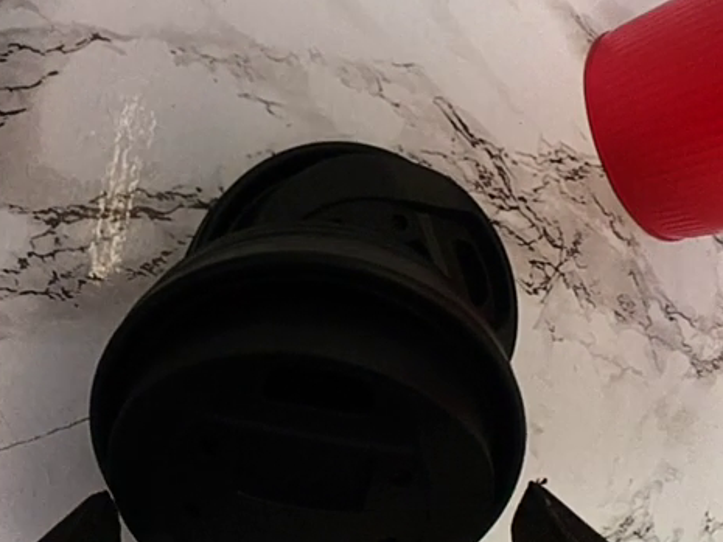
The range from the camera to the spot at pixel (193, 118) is 134 millimeters.
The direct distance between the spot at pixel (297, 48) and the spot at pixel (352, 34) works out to 20 millimeters.
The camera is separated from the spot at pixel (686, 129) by 171 millimeters.
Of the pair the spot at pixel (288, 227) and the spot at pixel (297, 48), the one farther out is the spot at pixel (297, 48).
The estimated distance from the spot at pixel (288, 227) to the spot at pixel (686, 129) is 161 millimeters.
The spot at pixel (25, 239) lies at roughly 112 millimeters from the camera.
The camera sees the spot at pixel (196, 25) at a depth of 136 millimeters.
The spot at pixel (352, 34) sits 158 millimeters from the camera.
